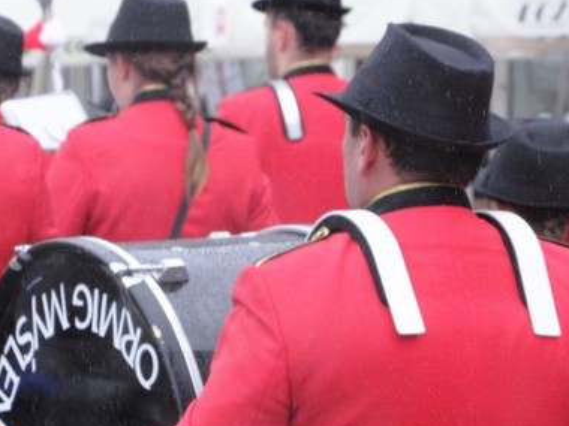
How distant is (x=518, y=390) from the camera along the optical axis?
13.8ft

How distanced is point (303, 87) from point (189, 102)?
1203 mm

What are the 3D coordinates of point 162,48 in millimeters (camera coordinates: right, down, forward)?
(-361, -487, 8859)

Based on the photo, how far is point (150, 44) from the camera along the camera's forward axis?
8.82 metres

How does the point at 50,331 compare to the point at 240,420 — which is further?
the point at 50,331

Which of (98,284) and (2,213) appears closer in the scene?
(98,284)

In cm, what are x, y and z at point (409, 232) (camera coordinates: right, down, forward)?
(18, 3, 425)

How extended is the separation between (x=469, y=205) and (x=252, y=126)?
5.55 meters

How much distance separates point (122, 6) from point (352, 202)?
460 cm

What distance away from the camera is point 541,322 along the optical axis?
4247 millimetres

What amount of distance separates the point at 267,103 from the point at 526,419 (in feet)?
18.7

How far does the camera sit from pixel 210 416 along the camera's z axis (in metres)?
4.12

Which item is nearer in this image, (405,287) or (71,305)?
(405,287)

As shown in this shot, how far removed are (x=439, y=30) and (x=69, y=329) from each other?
1.05 m

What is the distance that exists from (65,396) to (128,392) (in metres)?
0.28

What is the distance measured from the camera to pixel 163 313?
487 centimetres

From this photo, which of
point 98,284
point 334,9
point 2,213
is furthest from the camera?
point 334,9

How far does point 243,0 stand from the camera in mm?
17285

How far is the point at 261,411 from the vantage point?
4.08 m

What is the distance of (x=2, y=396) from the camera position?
5520 millimetres

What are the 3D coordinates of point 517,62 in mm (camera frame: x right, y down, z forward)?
(2226, -1446, 28714)

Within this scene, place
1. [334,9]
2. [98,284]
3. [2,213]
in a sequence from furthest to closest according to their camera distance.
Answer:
1. [334,9]
2. [2,213]
3. [98,284]

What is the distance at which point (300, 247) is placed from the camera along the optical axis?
4.27 meters
